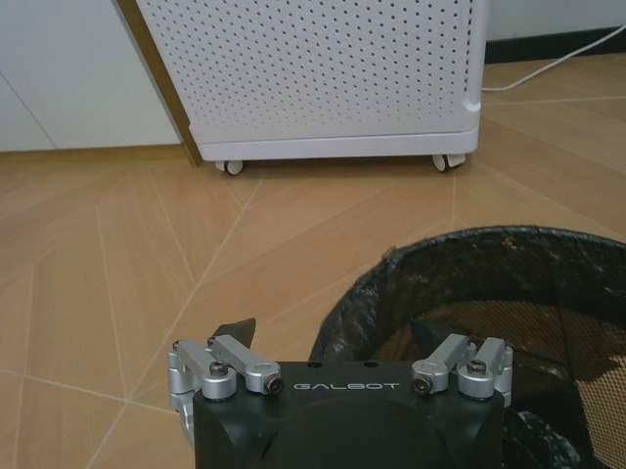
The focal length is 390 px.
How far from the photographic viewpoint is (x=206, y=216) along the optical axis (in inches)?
29.78

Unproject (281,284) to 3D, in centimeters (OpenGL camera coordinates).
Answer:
(-4.9, -6.6, -59.0)

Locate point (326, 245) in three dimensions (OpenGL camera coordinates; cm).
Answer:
(2.1, -0.7, -63.3)

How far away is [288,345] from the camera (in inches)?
20.06

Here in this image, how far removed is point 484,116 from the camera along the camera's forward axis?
840 millimetres

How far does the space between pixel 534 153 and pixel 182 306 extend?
2.214 ft

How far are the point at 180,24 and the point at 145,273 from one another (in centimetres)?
42.3

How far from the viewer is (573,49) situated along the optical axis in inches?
36.75

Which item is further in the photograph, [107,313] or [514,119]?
[514,119]

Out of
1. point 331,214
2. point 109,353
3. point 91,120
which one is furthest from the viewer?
point 91,120

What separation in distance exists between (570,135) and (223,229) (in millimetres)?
682

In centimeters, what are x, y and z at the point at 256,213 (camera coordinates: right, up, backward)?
(-10.7, 5.3, -72.9)

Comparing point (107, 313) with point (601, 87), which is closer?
point (107, 313)

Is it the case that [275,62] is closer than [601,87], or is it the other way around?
[275,62]

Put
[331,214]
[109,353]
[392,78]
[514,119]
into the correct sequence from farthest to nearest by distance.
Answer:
[514,119], [331,214], [392,78], [109,353]

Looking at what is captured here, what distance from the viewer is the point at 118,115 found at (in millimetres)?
864

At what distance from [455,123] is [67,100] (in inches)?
33.18

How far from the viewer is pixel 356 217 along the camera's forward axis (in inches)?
26.50

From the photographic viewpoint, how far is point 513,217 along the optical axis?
0.604 m

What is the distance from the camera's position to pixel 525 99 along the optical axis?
84.7cm

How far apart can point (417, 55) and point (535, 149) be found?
31.7 centimetres

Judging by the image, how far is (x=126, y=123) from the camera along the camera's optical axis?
0.875m

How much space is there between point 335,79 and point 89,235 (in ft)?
1.885
